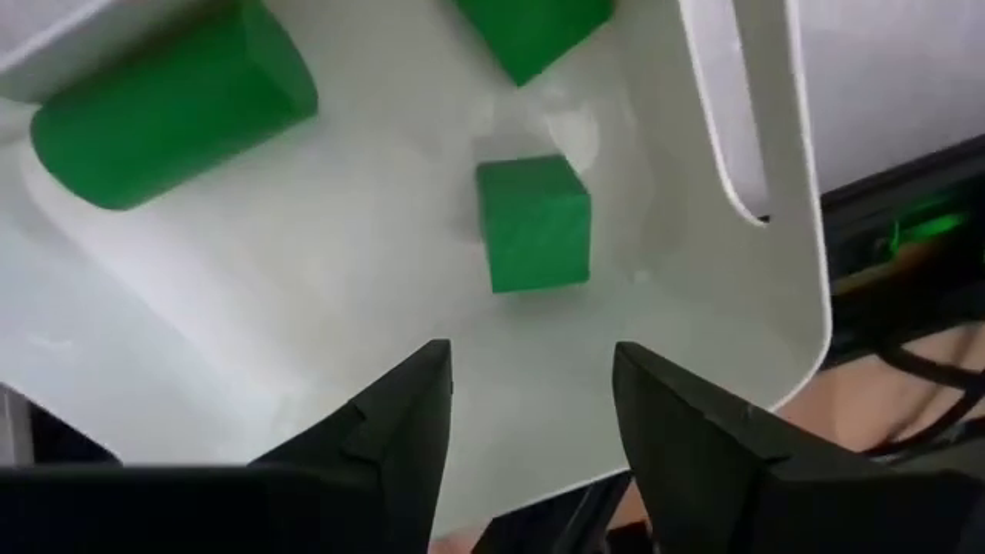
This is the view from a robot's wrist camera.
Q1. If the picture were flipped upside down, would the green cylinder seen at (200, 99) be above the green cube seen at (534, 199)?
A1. No.

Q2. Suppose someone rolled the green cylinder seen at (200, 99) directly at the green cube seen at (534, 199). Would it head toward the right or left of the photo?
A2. Right.

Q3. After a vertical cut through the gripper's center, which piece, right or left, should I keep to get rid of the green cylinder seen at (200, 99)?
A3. Right.

